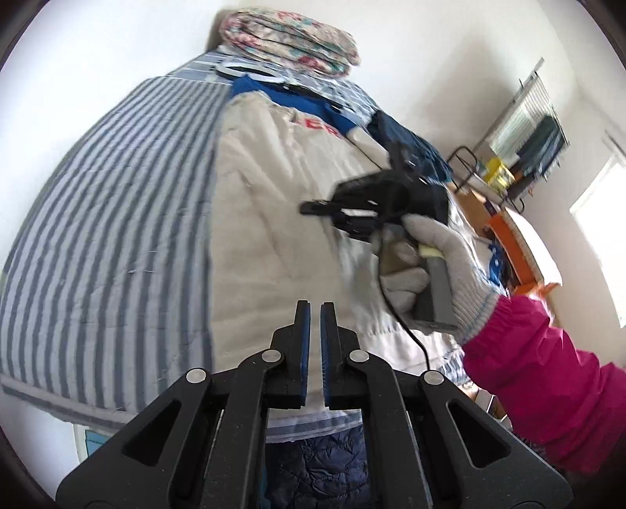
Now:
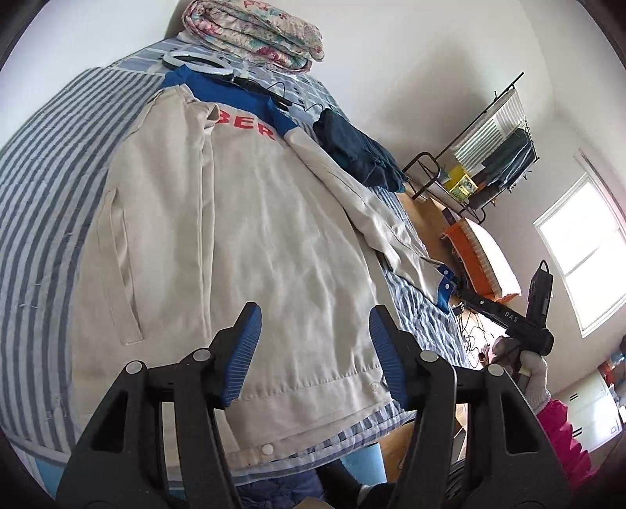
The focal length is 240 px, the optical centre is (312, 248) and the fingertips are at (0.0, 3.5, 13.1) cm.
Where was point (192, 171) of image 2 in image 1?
[291, 161]
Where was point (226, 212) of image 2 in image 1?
[322, 193]
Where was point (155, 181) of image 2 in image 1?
[265, 168]
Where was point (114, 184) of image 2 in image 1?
[231, 168]
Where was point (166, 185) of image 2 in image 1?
[275, 171]
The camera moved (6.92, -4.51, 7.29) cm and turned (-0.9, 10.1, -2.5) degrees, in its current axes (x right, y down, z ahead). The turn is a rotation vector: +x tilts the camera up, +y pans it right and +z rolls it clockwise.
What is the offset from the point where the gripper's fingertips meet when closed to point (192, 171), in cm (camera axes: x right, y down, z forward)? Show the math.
Match in image 1: (291, 161)
Lens distortion: too large to triangulate
Depth by eye ≈ 28.4 cm
Right of the camera ≈ -16.3 cm
Down from the camera ≈ -10.4 cm
Offset = (right, down, depth) - fingertips = (-16.3, -10.4, 28.4) - (0.0, 3.5, 13.1) = (-16.3, -13.9, 15.3) cm
Between the fingers? no
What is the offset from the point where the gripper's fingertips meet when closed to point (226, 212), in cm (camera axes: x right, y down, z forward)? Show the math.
Match in image 1: (322, 193)
Lens distortion: too large to triangulate
Depth by eye ≈ 30.1 cm
Right of the camera ≈ -11.4 cm
Down from the camera ≈ -4.9 cm
Offset = (right, down, depth) - fingertips = (-11.4, -4.9, 30.1) - (0.0, 3.5, 13.1) = (-11.4, -8.4, 17.0) cm
Between the fingers? no
